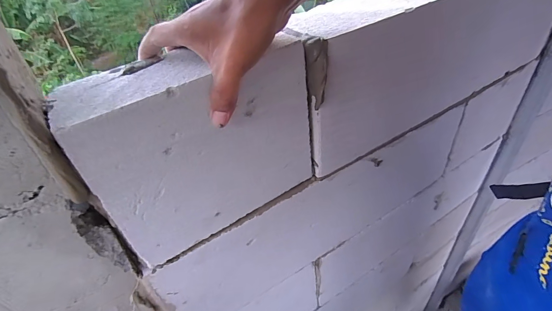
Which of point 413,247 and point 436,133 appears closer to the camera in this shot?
point 436,133

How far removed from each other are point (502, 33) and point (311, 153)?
40.4 centimetres

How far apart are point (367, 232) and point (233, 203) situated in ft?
1.142

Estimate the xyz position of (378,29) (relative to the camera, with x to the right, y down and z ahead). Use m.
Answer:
(0.119, -0.146, 0.363)

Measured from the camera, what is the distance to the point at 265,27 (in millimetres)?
277

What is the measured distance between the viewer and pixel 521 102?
74.5 centimetres

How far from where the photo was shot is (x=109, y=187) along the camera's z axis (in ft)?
0.937

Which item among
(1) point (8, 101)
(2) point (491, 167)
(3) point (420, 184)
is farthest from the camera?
(2) point (491, 167)

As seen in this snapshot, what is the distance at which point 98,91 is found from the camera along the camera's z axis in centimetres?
29.0

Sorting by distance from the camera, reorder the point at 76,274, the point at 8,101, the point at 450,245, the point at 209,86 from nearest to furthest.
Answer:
the point at 8,101 → the point at 209,86 → the point at 76,274 → the point at 450,245

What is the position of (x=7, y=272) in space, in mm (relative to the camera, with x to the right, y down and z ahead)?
(-243, 106, 284)

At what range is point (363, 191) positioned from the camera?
21.23 inches

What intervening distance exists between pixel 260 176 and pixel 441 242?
33.67 inches

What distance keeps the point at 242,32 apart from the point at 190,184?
16.5 cm

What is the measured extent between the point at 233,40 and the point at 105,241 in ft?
0.808

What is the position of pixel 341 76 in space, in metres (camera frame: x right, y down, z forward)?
(0.077, -0.093, 0.368)

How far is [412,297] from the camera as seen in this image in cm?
116.5

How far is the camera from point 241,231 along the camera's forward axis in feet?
1.367

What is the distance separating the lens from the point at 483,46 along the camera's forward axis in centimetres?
52.3

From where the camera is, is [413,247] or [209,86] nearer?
[209,86]

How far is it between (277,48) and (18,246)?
0.298 meters

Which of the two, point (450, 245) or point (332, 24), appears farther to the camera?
point (450, 245)

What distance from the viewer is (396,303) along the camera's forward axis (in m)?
1.092
